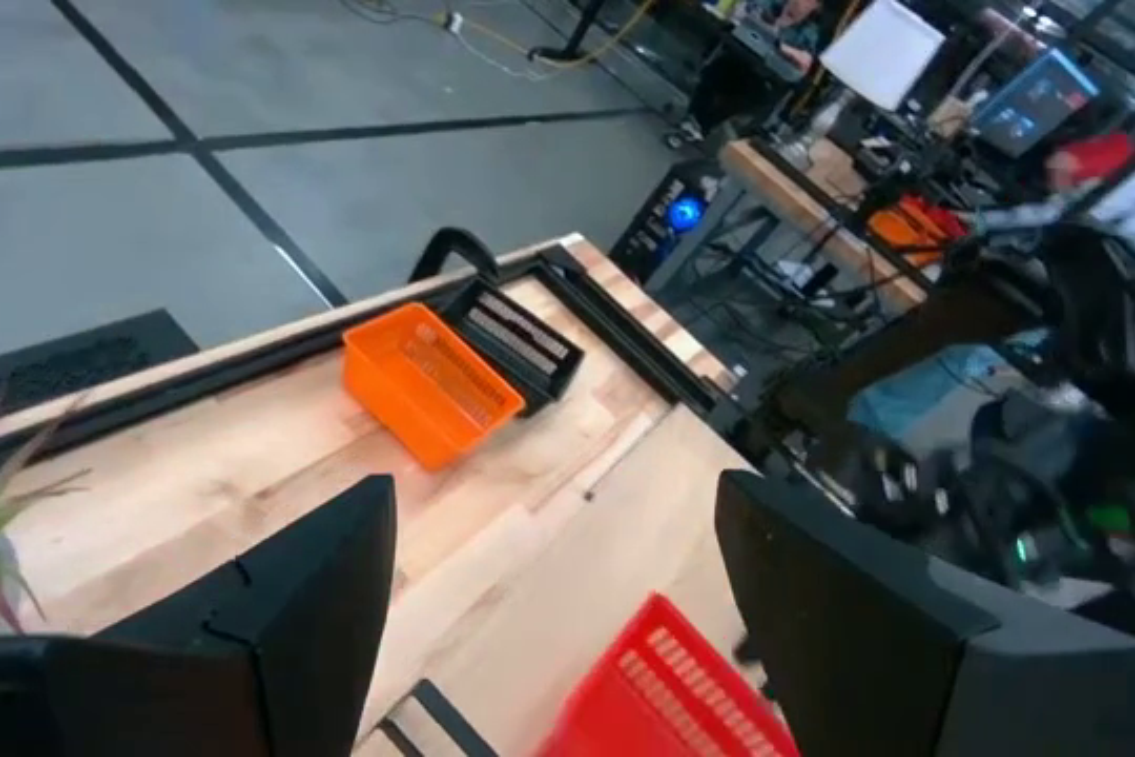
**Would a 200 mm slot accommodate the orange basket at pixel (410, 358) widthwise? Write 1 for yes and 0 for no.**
1

